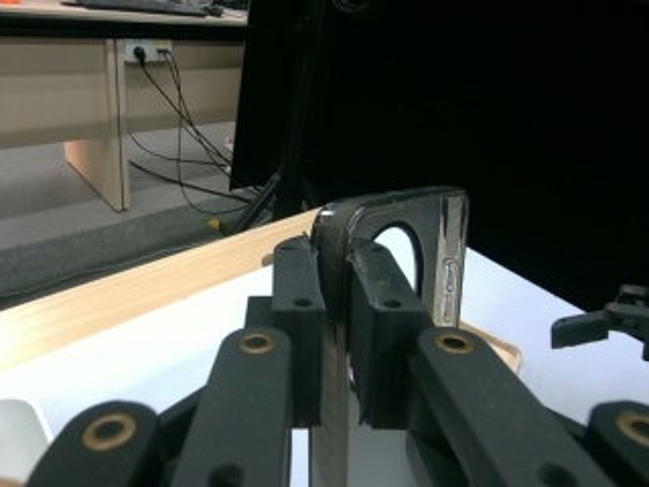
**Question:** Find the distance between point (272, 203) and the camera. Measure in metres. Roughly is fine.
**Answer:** 1.73

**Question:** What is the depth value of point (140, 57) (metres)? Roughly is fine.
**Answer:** 1.45

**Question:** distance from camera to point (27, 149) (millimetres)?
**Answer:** 2047

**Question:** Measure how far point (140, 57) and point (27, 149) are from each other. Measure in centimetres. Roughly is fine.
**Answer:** 104

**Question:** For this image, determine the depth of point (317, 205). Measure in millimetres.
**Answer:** 1649

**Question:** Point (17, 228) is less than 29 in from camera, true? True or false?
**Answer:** False.

